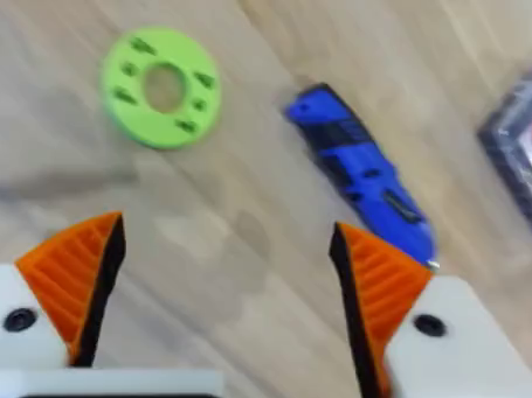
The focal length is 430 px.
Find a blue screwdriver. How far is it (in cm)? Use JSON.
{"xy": [363, 191], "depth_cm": 37.8}
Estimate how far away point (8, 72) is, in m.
0.303
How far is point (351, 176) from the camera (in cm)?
37.6
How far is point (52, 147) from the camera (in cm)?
31.9
